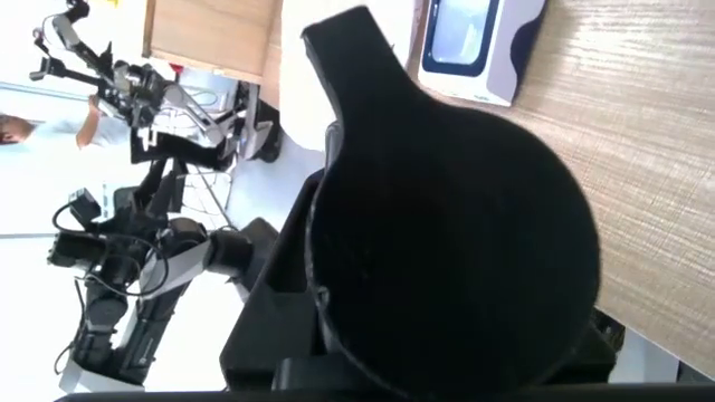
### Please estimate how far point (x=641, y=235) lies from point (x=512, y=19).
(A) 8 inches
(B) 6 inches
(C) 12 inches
(A) 8 inches

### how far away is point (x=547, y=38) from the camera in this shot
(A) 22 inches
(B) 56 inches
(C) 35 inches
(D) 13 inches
(D) 13 inches

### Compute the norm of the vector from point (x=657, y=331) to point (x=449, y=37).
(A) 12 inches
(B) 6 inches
(A) 12 inches

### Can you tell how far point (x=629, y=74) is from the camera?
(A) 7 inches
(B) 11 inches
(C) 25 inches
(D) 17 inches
(B) 11 inches

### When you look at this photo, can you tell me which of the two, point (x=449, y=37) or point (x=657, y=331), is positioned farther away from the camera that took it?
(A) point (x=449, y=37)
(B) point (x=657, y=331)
(A) point (x=449, y=37)

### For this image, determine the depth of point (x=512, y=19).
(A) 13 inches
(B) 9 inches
(A) 13 inches

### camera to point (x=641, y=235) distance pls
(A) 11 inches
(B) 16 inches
(A) 11 inches

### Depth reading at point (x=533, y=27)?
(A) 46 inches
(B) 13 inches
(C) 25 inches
(B) 13 inches

